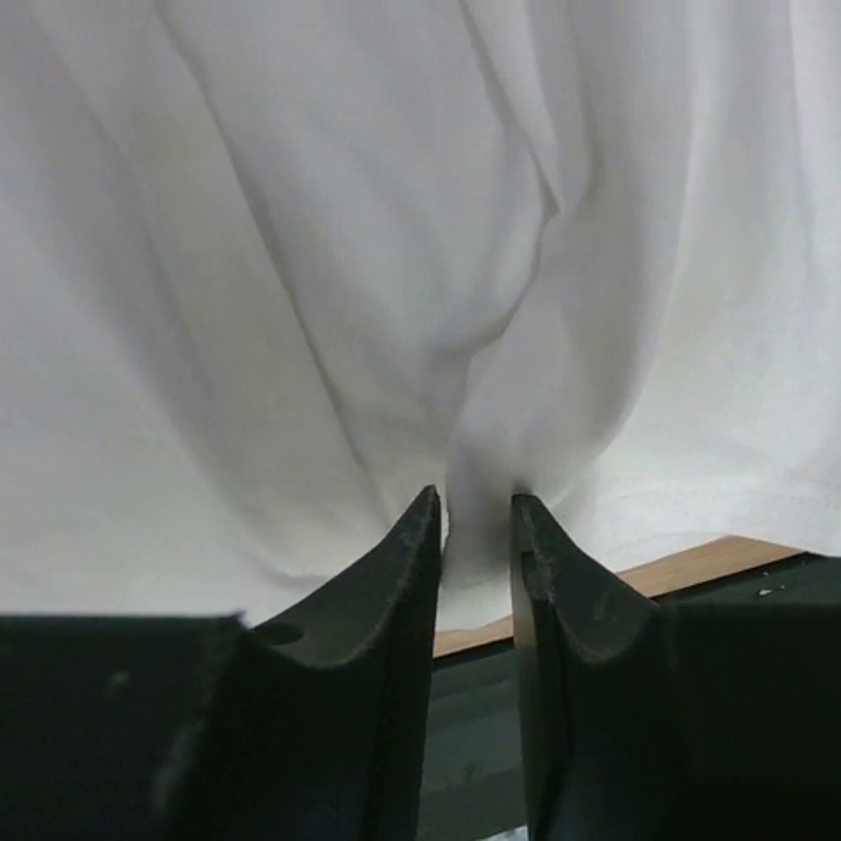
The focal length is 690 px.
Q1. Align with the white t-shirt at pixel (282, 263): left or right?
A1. left

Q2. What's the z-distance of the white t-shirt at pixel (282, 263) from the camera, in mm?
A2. around 128 mm

